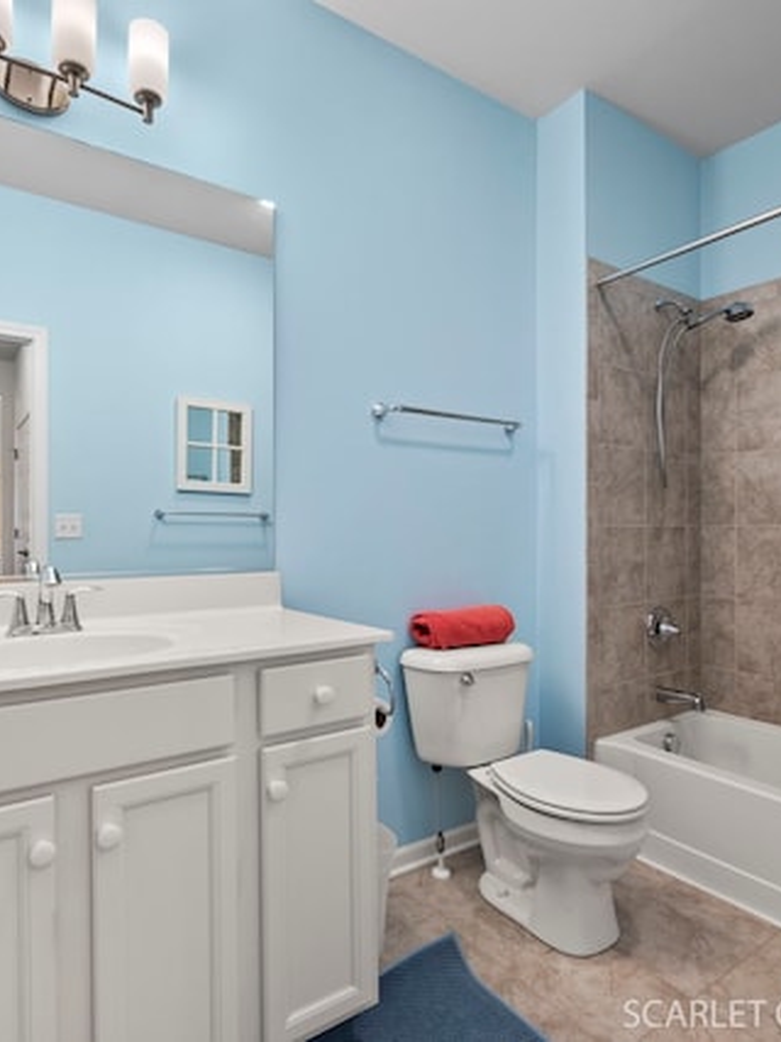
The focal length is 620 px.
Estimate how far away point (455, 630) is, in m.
1.938
